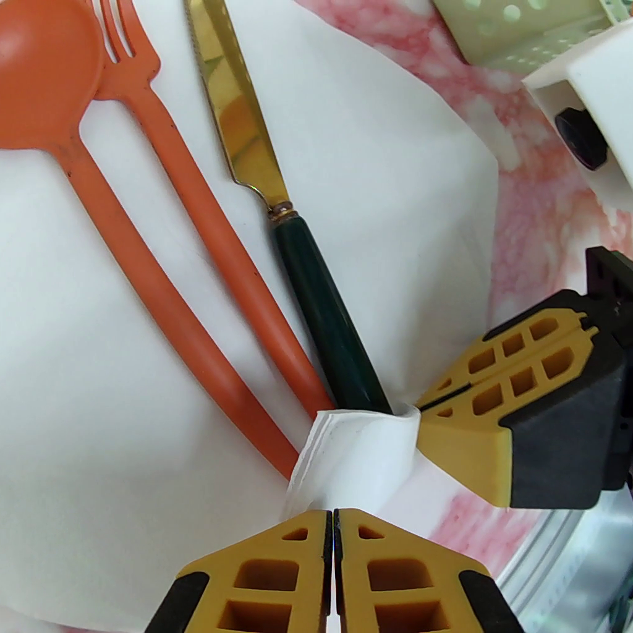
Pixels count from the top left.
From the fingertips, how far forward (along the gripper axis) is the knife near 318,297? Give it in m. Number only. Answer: 0.038
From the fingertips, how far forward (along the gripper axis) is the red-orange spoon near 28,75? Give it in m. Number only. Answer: 0.024
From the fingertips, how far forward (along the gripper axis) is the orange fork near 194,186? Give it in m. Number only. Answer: 0.036
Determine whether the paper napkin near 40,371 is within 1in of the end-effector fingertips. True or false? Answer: false
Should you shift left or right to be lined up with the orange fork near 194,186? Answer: left
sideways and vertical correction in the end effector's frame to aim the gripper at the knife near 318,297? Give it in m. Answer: right 0.003, up 0.038
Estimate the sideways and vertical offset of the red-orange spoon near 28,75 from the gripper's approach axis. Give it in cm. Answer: left 6.6, up 10.5
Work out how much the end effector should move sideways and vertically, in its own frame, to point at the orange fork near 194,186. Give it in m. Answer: left 0.026, up 0.069
